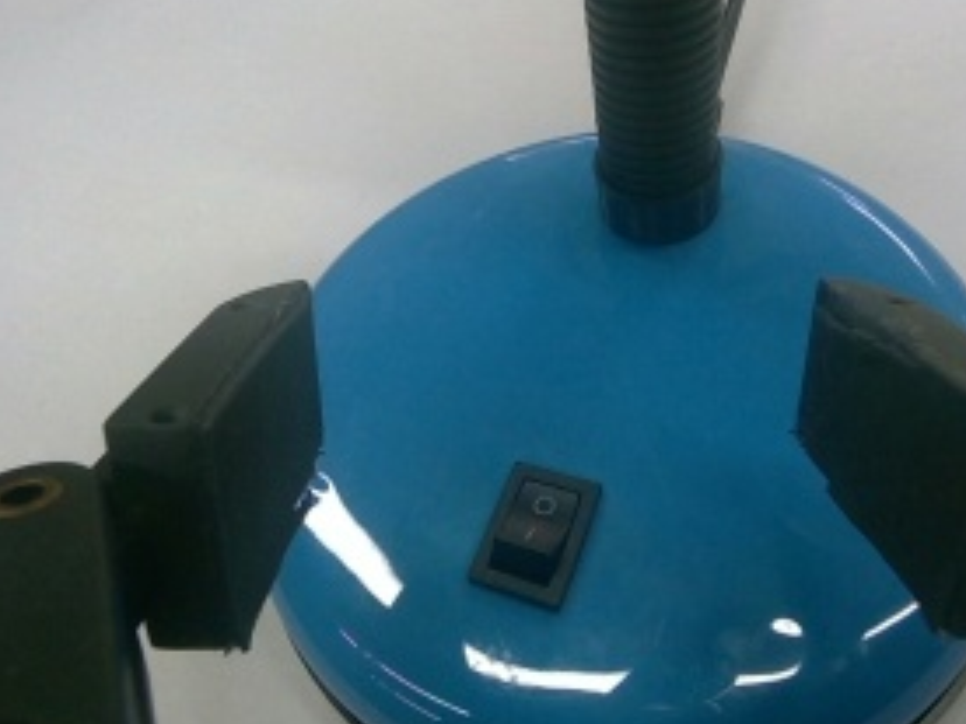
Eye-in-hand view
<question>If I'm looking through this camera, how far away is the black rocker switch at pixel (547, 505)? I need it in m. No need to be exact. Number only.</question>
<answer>0.12</answer>
